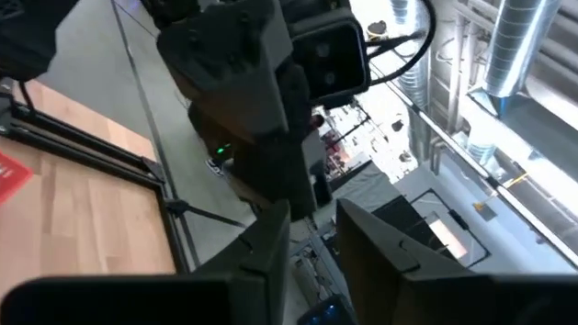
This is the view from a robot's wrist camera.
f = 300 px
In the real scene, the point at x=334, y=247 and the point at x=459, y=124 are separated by 9.0 ft, point to point.
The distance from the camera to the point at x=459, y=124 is 14.2 ft.
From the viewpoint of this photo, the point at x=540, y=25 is 7.0 ft away.
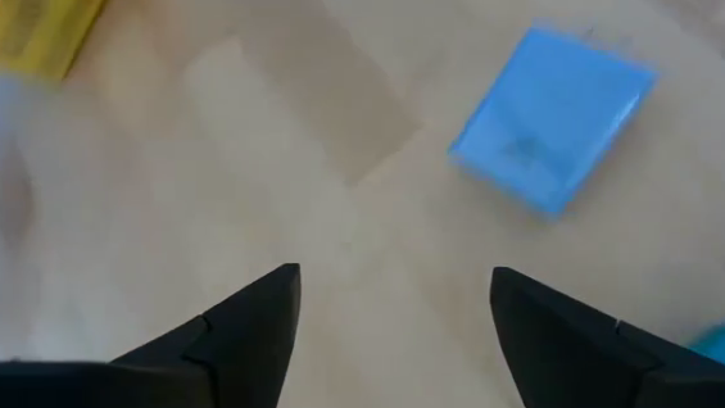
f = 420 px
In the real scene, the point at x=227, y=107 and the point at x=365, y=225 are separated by 0.4 ft, point to point.
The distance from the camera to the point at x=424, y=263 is 0.6 ft.
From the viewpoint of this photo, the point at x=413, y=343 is 0.6 ft away.
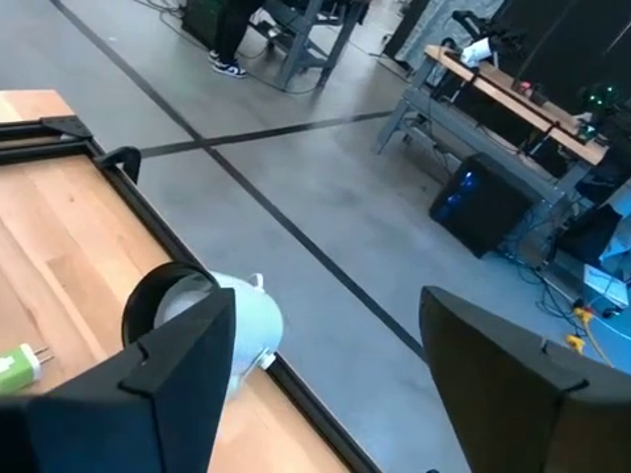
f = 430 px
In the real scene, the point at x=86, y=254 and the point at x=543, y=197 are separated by 9.1 ft, point to point.
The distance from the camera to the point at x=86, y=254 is 1.8 ft.
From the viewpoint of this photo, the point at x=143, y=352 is 0.2 ft away.
